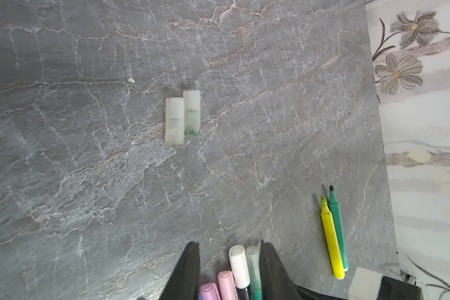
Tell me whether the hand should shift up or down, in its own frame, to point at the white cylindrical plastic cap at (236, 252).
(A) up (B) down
B
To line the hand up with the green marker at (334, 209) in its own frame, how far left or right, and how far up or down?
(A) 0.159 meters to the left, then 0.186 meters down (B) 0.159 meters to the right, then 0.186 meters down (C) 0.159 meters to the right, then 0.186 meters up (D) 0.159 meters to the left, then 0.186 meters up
B
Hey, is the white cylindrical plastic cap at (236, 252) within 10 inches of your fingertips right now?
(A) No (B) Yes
B
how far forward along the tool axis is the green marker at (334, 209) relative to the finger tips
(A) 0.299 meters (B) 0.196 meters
B
